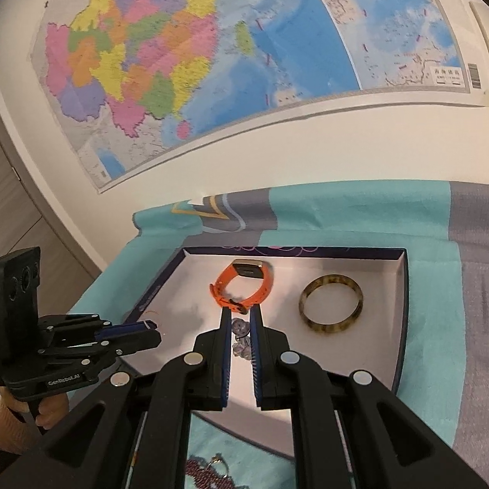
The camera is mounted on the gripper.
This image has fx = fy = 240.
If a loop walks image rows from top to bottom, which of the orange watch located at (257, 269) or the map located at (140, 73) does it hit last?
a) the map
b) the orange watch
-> b
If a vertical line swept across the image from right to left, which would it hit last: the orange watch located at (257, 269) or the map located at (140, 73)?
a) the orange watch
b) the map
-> b
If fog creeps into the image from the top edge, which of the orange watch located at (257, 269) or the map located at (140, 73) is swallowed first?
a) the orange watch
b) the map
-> b
